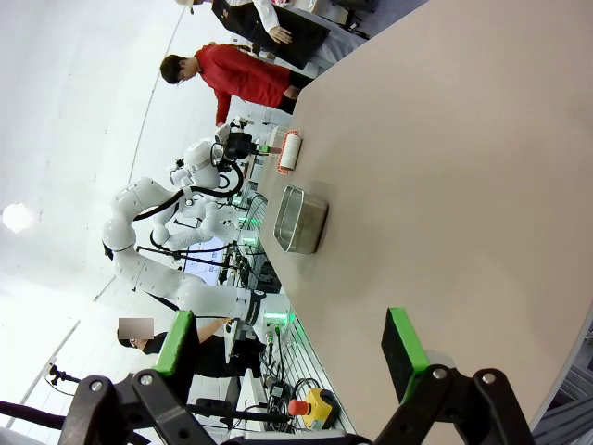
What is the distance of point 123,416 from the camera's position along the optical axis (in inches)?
3.31

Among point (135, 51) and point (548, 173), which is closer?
point (548, 173)

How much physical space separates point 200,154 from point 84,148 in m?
3.72

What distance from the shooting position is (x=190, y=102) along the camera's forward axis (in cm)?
393.7

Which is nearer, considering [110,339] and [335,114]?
[335,114]

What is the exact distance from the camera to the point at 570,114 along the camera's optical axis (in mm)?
187

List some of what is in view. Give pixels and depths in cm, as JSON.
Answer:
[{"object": "table", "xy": [463, 185], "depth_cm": 30.2}]

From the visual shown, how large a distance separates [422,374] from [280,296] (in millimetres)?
1110

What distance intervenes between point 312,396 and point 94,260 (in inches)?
179.09

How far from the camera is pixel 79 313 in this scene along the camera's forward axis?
364.2 cm

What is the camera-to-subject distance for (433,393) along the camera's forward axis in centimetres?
8.4

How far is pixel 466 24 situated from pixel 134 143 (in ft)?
14.30

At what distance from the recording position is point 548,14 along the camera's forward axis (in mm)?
203

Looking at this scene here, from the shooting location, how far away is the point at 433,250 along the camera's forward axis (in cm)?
32.8

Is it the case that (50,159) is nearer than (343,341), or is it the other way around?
(343,341)

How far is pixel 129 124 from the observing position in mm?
3814

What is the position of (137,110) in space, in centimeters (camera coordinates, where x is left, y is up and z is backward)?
(208.4, 151.6, -379.0)

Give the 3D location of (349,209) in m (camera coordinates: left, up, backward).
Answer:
(-0.084, 0.031, -0.552)
